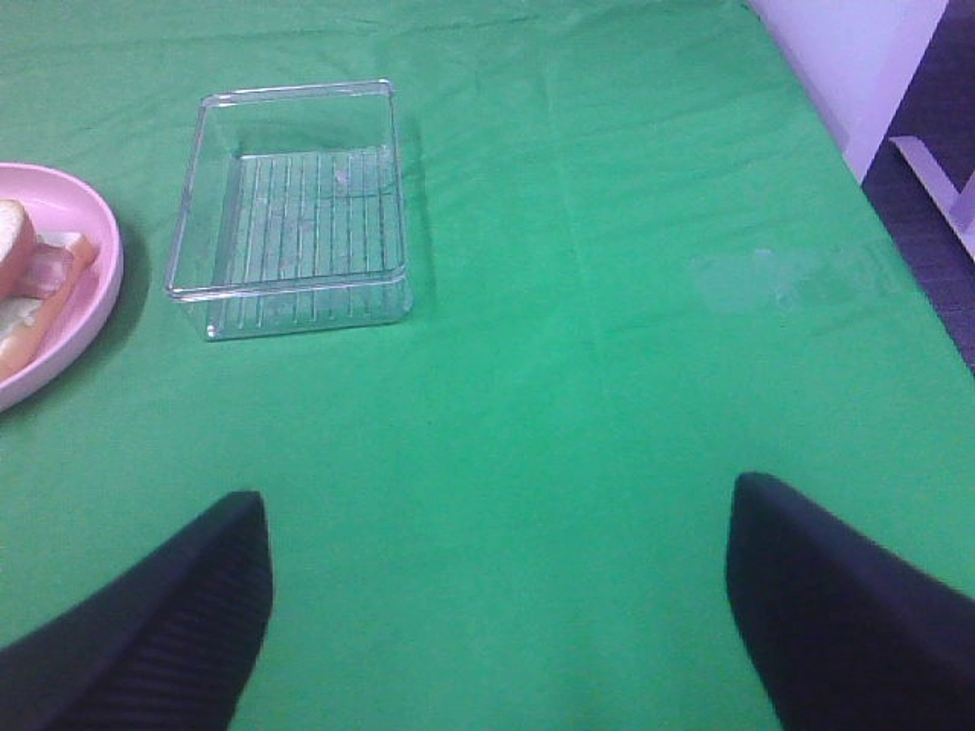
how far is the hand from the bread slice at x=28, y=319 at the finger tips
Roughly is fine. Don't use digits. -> Forty-one centimetres.
